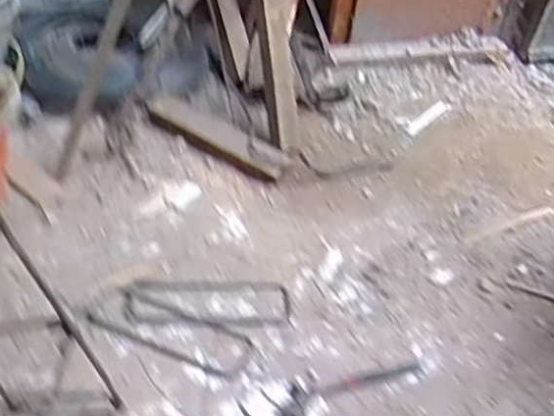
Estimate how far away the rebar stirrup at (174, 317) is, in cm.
104.3
